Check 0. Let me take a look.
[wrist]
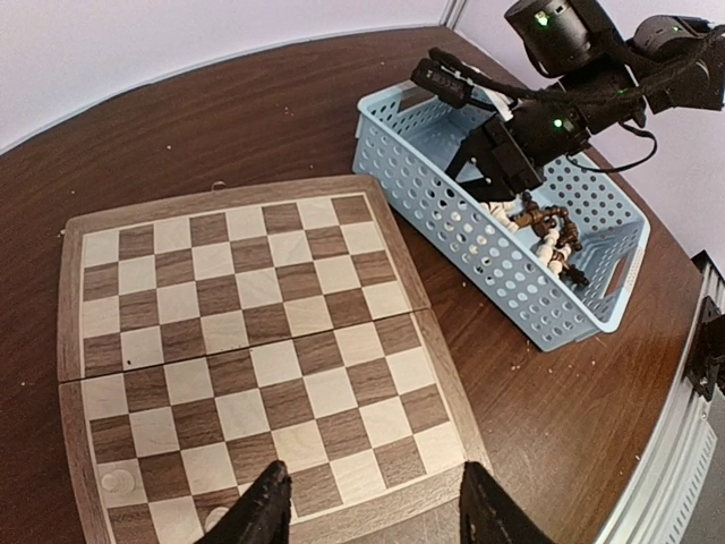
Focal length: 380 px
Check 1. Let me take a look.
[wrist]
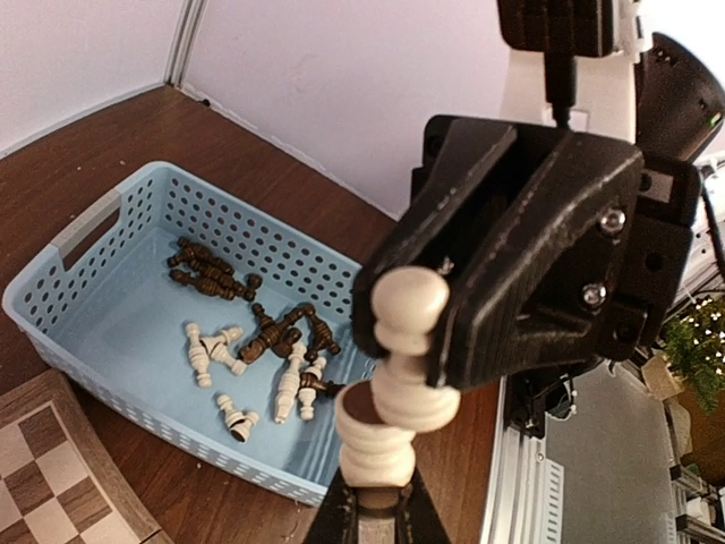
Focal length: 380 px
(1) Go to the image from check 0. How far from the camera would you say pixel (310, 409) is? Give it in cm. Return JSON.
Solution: {"value_cm": 24.1}
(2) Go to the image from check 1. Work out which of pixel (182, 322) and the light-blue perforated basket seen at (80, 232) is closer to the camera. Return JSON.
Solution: {"value": "light-blue perforated basket seen at (80, 232)"}
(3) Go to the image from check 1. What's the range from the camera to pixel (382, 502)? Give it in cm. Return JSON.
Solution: {"value_cm": 7.8}
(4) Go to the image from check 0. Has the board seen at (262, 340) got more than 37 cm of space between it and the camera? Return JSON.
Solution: {"value": false}
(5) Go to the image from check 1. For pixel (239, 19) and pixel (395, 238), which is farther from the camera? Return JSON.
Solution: {"value": "pixel (239, 19)"}
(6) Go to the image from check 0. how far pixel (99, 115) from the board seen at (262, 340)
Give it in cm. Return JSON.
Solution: {"value_cm": 35.5}
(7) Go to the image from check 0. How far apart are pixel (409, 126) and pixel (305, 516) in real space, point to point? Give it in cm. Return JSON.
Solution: {"value_cm": 38.8}
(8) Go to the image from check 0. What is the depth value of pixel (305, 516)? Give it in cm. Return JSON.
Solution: {"value_cm": 20.7}
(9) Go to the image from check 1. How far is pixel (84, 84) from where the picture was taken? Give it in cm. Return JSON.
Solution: {"value_cm": 39.9}
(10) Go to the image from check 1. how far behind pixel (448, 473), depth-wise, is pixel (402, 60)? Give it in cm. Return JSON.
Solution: {"value_cm": 14.3}
